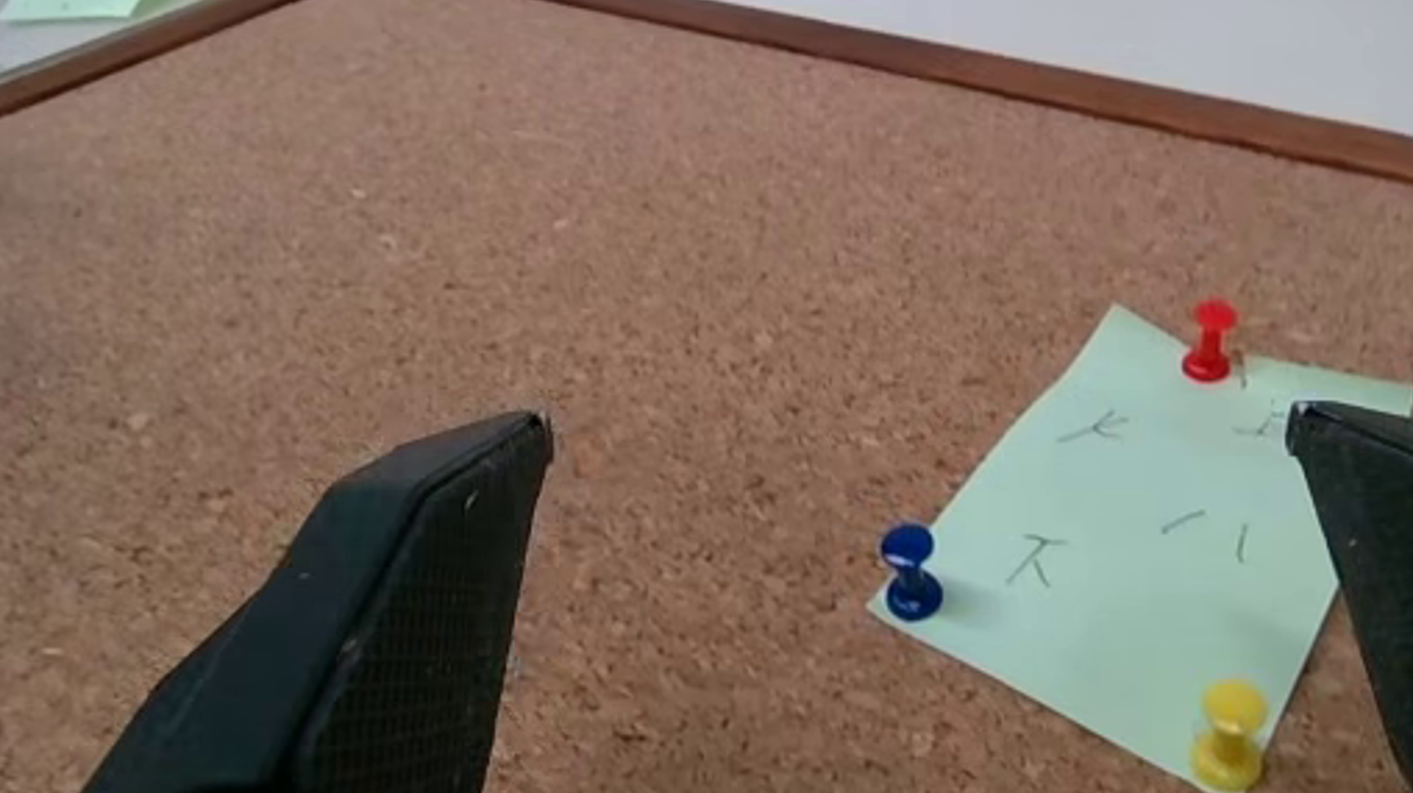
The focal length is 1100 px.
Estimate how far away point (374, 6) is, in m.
0.35
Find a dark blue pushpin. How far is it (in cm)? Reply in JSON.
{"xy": [905, 571], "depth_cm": 14.5}
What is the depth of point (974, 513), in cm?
16.1
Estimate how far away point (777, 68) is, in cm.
29.2
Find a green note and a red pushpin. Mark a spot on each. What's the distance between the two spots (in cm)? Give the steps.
Green note: pixel (1133, 527), depth ≈ 15.6 cm
Red pushpin: pixel (1214, 338), depth ≈ 18.1 cm
Difference across the image ≈ 3.4 cm
Depth difference = 18.1 − 15.6 = 2.5 cm
Distance = √(difference across the image² + depth difference²) = √(3.4² + 2.5²) = 4.2 cm
